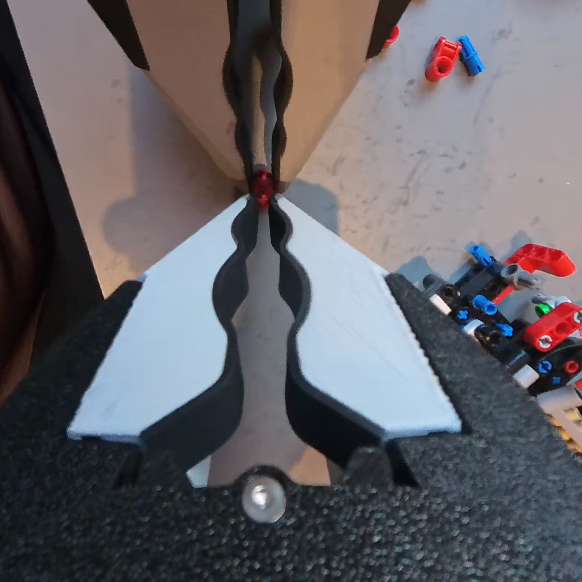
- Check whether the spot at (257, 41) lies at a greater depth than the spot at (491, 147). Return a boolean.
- false
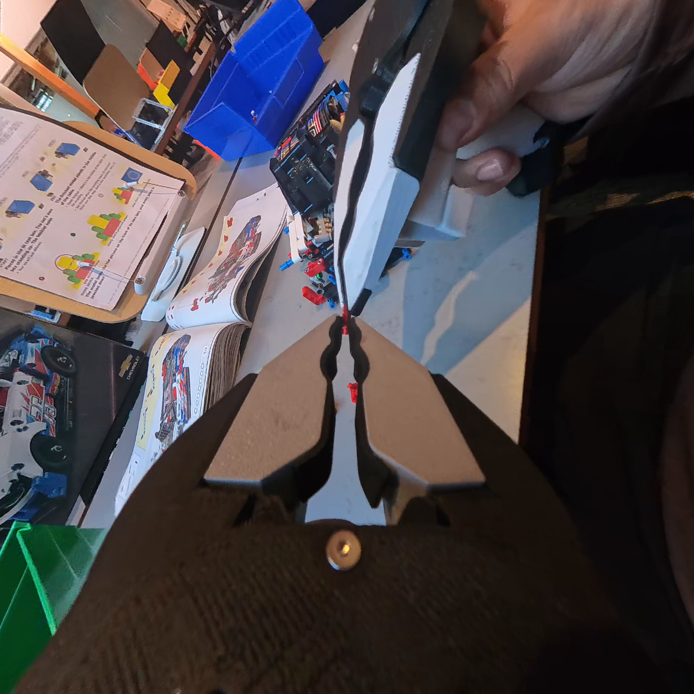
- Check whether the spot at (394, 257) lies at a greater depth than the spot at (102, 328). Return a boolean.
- false
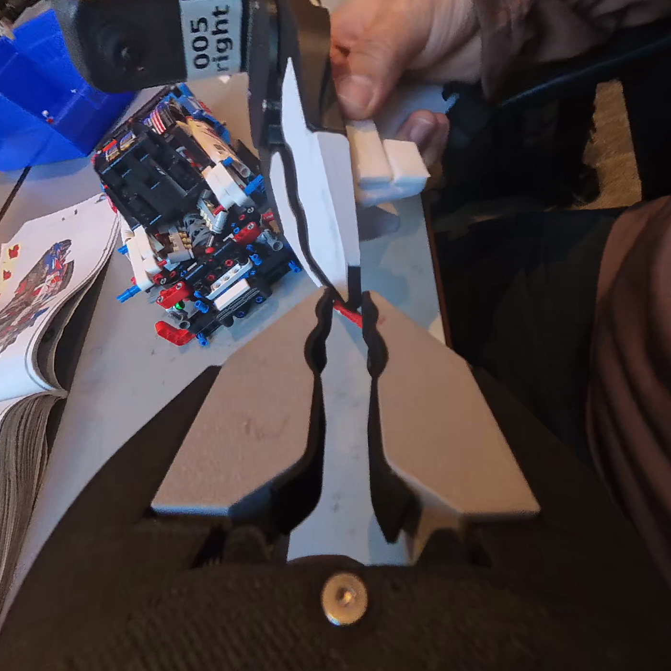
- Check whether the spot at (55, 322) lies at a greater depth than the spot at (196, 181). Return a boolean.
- true
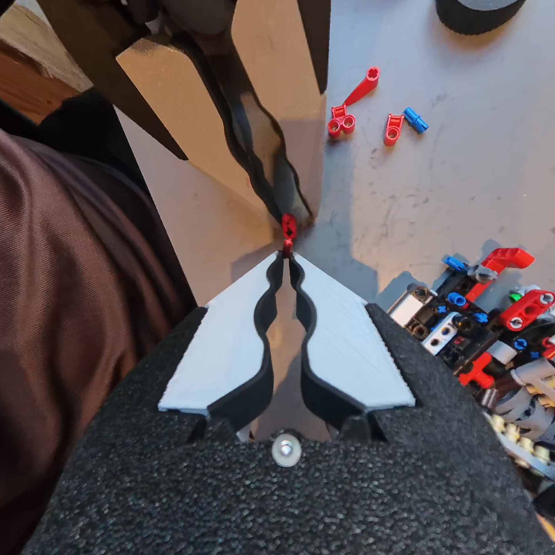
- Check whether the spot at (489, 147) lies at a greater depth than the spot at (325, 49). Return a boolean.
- true
